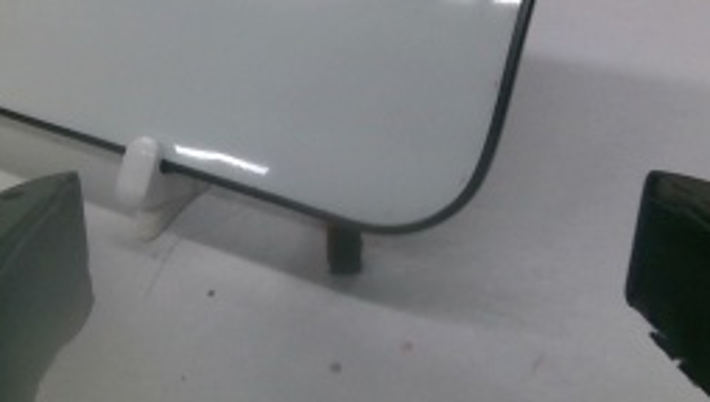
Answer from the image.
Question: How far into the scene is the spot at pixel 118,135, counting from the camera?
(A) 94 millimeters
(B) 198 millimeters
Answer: B

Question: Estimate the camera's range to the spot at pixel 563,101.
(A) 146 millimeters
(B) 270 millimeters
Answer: B

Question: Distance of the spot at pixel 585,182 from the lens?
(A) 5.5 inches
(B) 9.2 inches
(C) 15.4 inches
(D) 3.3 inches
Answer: B

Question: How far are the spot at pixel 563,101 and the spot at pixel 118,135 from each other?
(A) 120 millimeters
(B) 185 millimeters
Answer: B

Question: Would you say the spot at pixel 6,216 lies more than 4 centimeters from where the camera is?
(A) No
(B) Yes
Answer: B

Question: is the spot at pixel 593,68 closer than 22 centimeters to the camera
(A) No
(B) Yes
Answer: A

